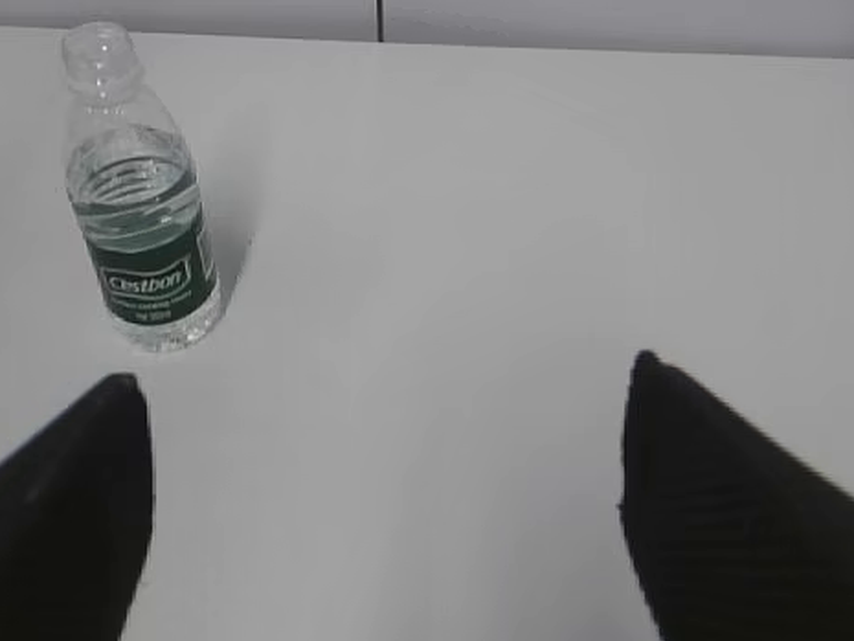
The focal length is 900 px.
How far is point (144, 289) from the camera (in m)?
0.443
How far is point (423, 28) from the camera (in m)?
0.704
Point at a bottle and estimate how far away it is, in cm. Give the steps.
Position in the image: (131, 182)
Edge pixels: (71, 206), (193, 166)
Size in the image = sqrt((193 - 71)^2 + (206 - 166)^2) = 128 px
Actual size ≈ 5.8 cm
Distance from the camera = focal length * actual size / size in the image = 900 * 5.8 / 128 = 40.8 cm
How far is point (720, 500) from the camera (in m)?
0.089
